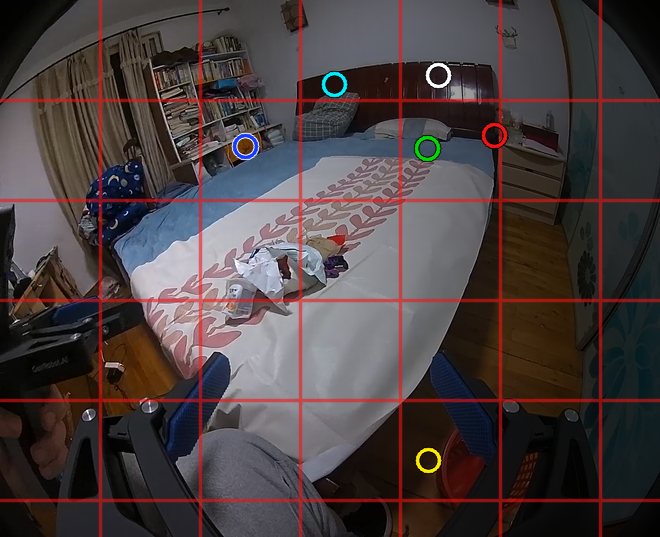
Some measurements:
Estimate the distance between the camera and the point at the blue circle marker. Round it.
About 224 cm
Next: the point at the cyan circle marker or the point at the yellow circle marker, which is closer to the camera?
The point at the yellow circle marker
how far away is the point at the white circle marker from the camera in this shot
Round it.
About 138 cm
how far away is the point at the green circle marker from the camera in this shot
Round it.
About 122 cm
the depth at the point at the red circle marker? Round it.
About 133 cm
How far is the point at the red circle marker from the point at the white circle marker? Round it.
About 67 cm
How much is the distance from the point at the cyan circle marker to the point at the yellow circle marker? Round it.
About 272 cm
